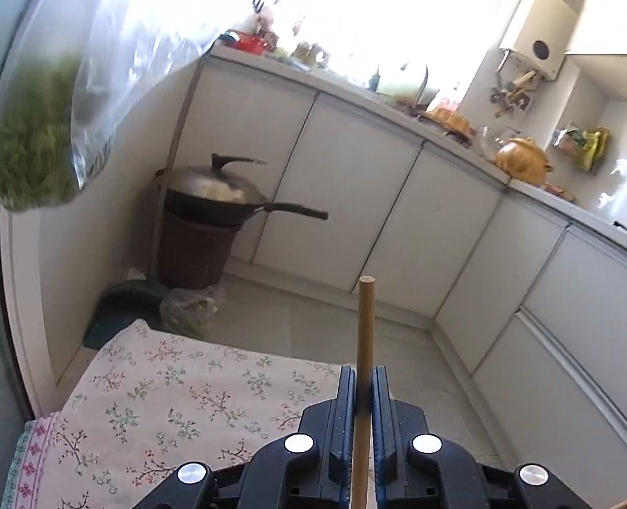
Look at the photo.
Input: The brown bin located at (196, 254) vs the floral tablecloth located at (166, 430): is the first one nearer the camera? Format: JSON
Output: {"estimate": false}
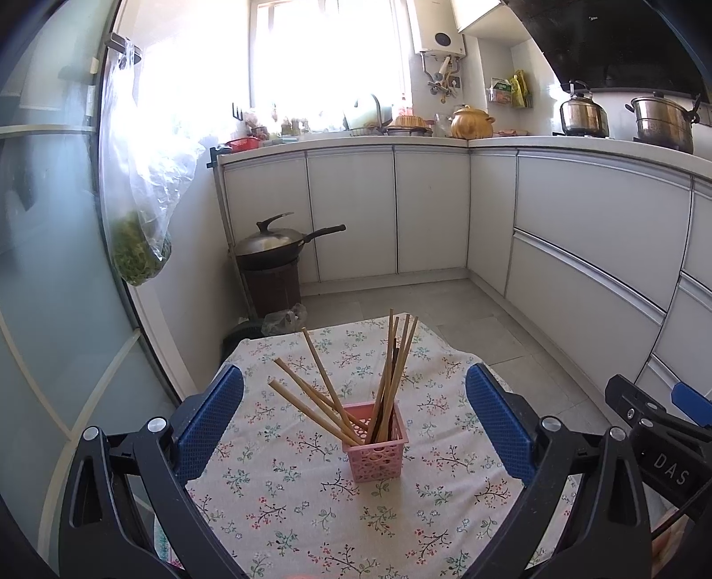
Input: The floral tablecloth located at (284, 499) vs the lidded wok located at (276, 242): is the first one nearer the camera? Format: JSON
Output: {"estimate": true}
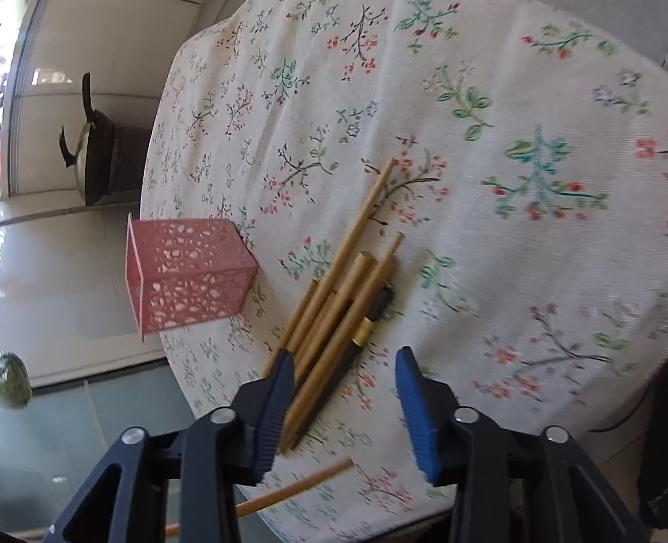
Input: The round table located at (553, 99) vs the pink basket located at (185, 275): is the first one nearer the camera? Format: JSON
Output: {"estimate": true}
